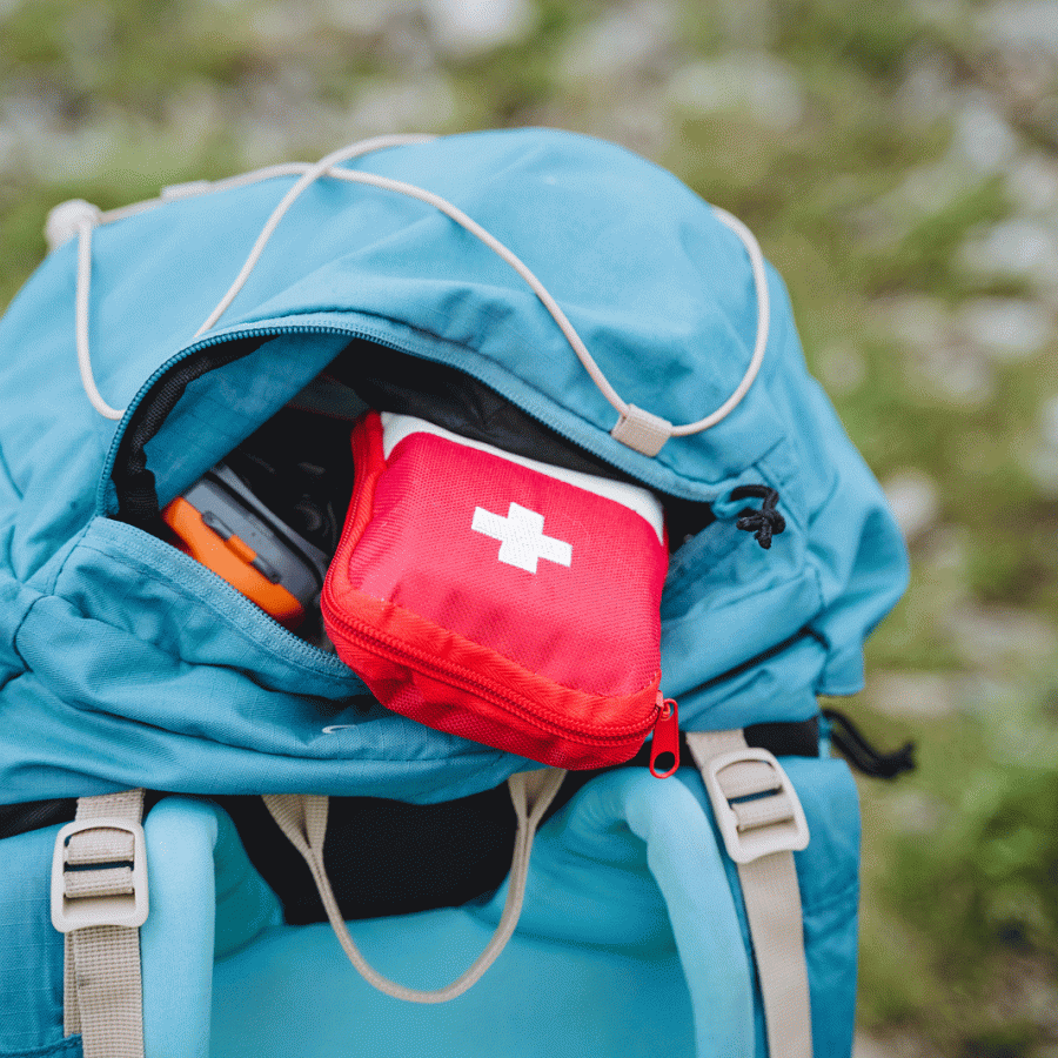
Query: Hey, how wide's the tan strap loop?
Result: 97mm.
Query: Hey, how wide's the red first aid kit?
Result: 112mm.
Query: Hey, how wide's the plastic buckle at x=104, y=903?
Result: 35mm.
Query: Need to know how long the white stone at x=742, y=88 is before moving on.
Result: 114mm.
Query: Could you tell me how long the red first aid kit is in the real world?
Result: 156mm.
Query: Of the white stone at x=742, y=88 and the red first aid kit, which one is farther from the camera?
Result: The white stone.
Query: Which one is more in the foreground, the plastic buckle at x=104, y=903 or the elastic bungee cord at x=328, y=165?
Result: The plastic buckle.
